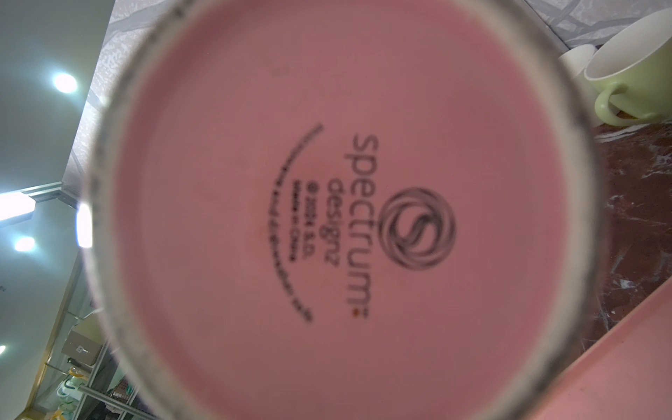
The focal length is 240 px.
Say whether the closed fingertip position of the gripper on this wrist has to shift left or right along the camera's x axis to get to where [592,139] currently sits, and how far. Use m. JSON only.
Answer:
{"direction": "right", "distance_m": 0.051}

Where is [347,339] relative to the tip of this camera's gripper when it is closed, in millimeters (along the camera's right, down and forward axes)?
(4, -32, -58)

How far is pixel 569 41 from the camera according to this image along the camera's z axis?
537 mm

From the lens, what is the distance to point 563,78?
48mm

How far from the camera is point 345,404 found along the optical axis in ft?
0.125

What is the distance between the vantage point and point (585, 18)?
0.482 metres

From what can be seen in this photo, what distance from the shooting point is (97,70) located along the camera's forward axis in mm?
612

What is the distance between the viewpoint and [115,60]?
0.601 metres

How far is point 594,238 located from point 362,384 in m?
0.046

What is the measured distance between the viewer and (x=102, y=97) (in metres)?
0.628

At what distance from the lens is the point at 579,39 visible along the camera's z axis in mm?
522

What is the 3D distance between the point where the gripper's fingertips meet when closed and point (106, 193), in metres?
0.085

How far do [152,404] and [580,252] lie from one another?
0.076m

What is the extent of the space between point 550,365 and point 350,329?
3.8cm

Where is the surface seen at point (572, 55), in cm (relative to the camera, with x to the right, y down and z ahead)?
(38.0, -22.6, 36.6)

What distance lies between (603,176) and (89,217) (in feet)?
0.291

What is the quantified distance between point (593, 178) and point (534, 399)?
39 millimetres

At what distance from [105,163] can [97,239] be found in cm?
1.1

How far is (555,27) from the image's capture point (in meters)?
0.532

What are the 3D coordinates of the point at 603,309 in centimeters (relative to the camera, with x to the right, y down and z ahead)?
(30.5, 10.0, 26.1)

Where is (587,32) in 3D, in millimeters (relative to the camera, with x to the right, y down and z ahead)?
(548, -353, 499)
